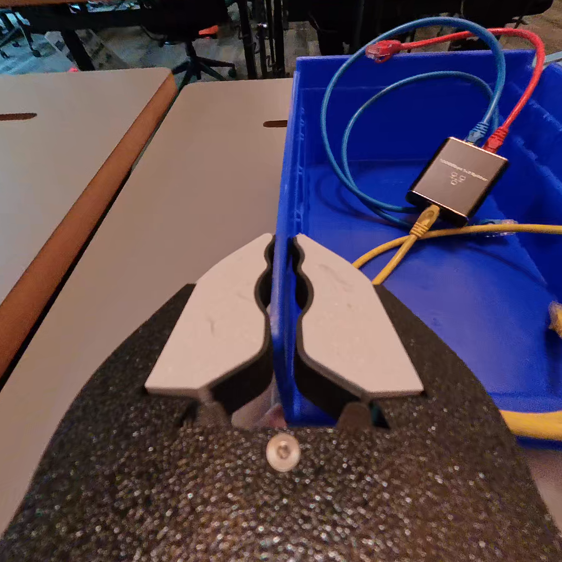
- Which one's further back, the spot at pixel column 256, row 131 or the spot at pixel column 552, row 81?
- the spot at pixel column 256, row 131
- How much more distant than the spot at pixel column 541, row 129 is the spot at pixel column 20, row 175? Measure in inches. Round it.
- about 3 inches
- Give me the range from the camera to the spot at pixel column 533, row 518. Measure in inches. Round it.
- about 2 inches
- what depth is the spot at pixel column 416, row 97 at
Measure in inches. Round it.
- about 10 inches
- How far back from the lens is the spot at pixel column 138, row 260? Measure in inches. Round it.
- about 10 inches
